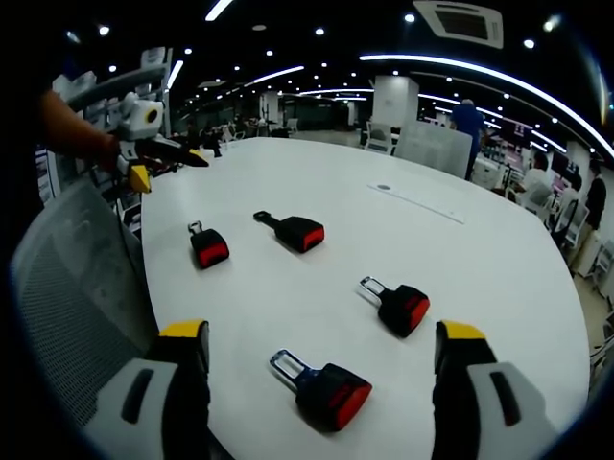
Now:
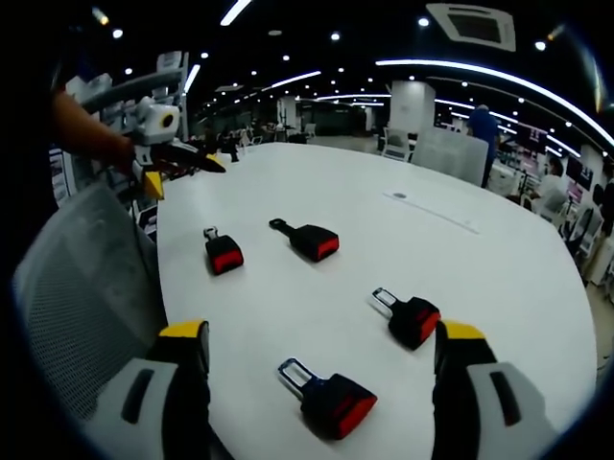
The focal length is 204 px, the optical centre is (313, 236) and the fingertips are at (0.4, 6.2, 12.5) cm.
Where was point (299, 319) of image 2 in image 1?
[288, 310]
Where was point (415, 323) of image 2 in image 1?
[405, 311]
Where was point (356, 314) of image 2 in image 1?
[344, 304]
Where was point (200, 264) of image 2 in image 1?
[186, 258]
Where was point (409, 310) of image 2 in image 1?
[397, 298]
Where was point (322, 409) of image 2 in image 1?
[318, 400]
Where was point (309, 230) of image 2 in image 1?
[294, 221]
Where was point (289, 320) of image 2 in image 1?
[277, 311]
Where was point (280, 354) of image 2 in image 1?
[271, 346]
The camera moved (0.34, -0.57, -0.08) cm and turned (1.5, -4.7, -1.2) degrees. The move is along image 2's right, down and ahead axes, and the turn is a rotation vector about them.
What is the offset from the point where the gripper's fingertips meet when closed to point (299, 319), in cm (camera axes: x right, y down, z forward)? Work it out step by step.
Same point in image 1: (288, 310)
Lens distortion: small
With the camera's turn undone = (288, 310) rotated by (-1.5, 4.7, 1.2) degrees = (303, 315)
Disparity in x = 303 − 299 = 4 px, too small to triangulate
Estimated depth ≈ 21.3 cm
Right of the camera ≈ -1.5 cm
Down from the camera ≈ 9.3 cm
Offset = (right, down, depth) − fingertips = (-1.5, 9.3, 21.3) − (0.4, 6.2, 12.5) = (-1.9, 3.1, 8.8) cm
Between the fingers? no
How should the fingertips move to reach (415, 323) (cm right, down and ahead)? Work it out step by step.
Same point in image 1: (405, 311)
Lens distortion: too large to triangulate
Estimated depth ≈ 17.1 cm
Right of the camera ≈ 10.2 cm
Down from the camera ≈ 8.7 cm
Offset = (right, down, depth) − fingertips = (10.2, 8.7, 17.1) − (0.4, 6.2, 12.5) = (9.8, 2.5, 4.6) cm
Between the fingers? no
